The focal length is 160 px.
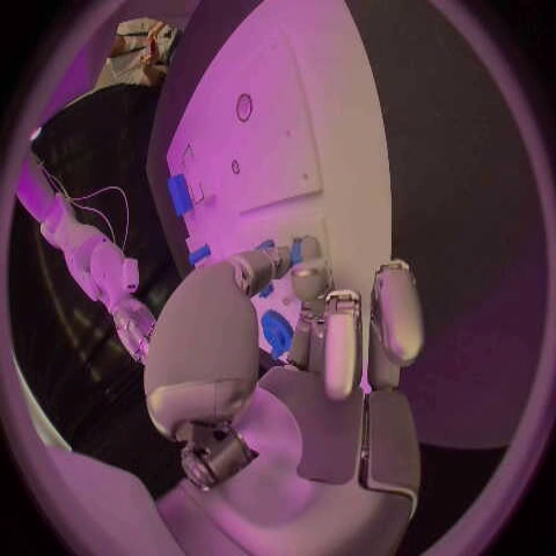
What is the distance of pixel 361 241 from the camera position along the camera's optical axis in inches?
4.35

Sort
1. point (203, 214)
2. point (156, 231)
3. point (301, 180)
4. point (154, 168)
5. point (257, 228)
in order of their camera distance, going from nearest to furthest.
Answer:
point (301, 180)
point (257, 228)
point (203, 214)
point (154, 168)
point (156, 231)

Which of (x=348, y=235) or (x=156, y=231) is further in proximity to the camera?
(x=156, y=231)

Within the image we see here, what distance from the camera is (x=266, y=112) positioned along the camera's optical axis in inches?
4.06

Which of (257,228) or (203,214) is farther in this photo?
(203,214)

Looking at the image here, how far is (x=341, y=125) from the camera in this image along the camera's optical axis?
0.273 ft

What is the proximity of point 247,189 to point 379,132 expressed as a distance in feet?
0.418

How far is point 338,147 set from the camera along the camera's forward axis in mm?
91

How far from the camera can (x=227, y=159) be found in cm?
15.2

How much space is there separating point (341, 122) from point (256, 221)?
11.7cm

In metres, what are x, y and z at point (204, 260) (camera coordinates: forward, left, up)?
(0.293, 0.153, 0.030)

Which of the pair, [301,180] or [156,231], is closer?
[301,180]

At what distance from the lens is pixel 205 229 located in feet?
0.850

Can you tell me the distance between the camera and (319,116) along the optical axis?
8.8 cm

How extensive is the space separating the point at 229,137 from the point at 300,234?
0.114 metres

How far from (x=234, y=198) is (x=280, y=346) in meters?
0.179

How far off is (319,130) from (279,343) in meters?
0.215

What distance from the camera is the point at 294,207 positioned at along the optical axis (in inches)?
5.30

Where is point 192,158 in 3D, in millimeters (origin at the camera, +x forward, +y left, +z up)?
(173, 121, 133)

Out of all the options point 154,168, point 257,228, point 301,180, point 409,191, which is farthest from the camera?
point 154,168

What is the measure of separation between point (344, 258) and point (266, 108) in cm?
12.2

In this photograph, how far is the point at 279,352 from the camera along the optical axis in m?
0.241

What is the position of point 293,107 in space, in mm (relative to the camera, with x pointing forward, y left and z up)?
(90, -10, 103)
